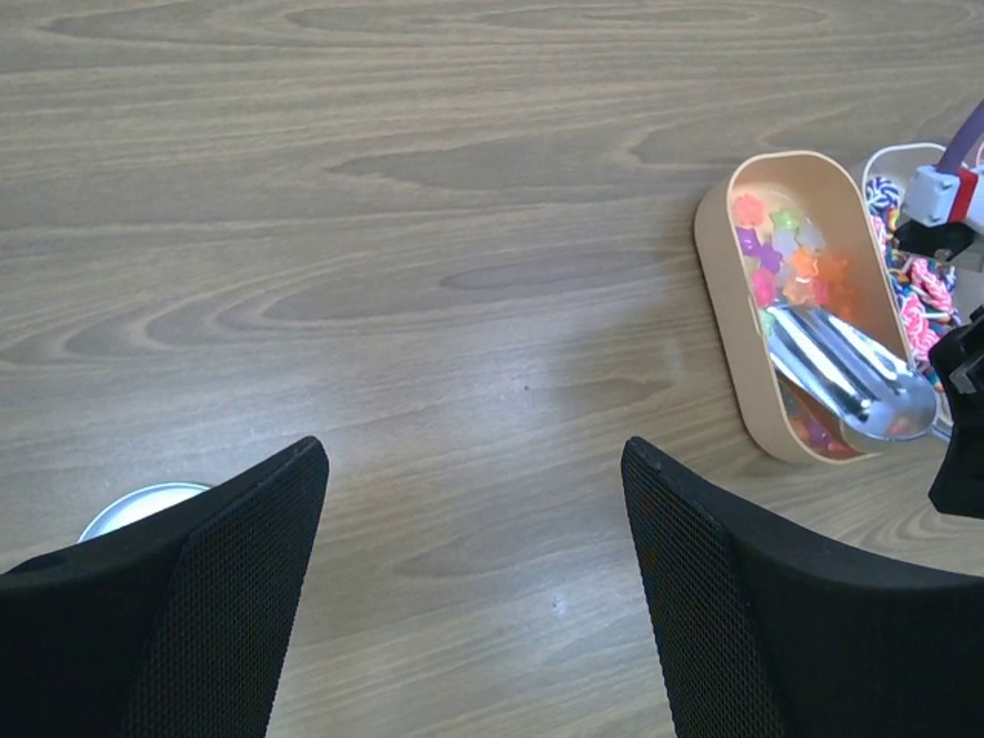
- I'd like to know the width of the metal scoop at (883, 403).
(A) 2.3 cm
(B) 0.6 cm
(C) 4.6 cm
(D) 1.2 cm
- C
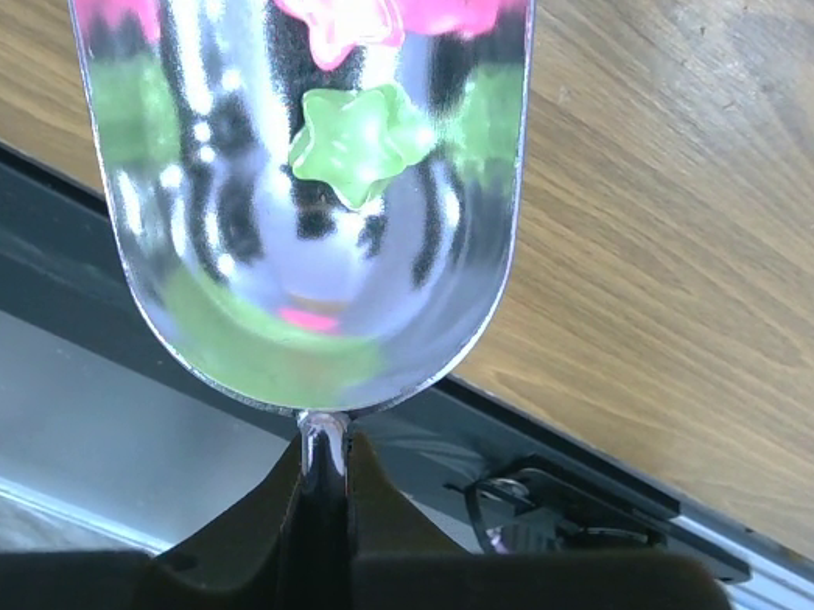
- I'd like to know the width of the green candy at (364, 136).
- 2.0 cm
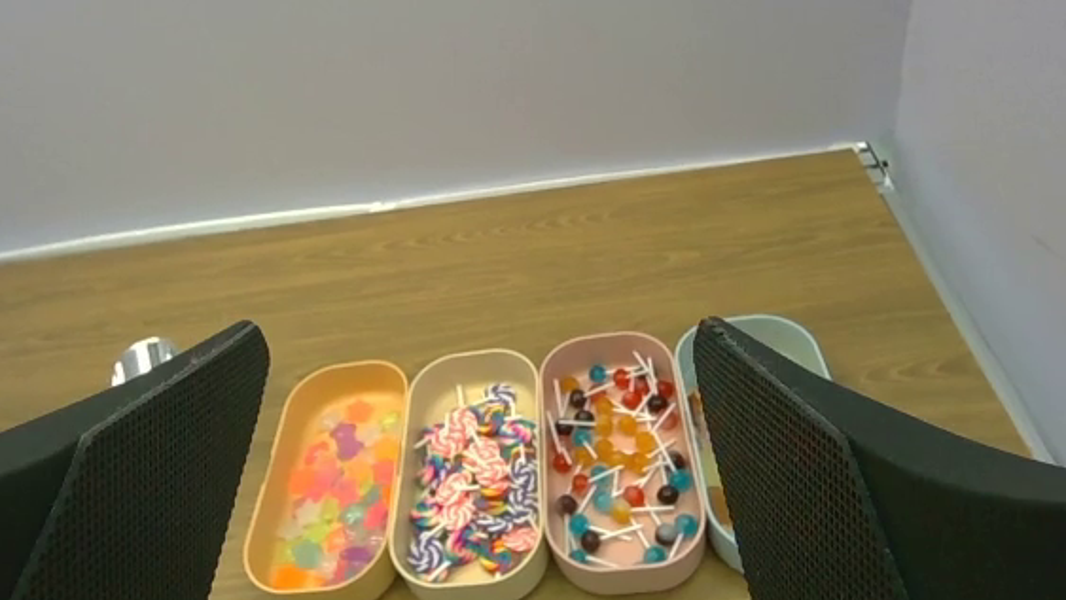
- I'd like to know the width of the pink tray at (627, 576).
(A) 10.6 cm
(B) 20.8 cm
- A
